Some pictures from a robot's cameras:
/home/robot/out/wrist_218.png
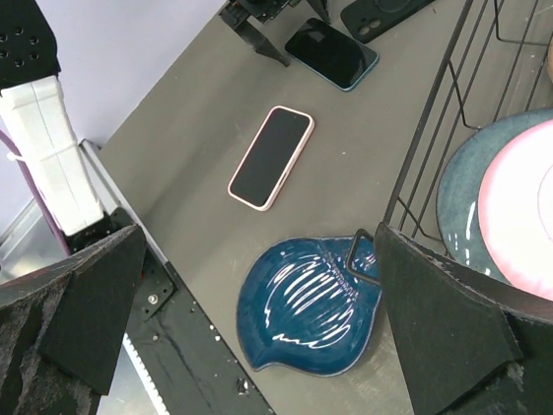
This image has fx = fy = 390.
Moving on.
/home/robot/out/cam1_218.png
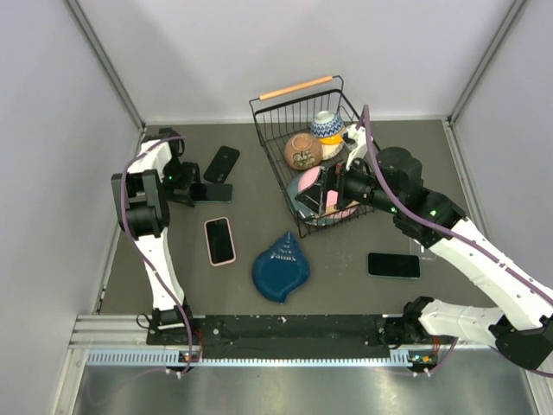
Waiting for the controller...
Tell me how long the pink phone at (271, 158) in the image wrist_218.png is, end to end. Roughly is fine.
6 inches
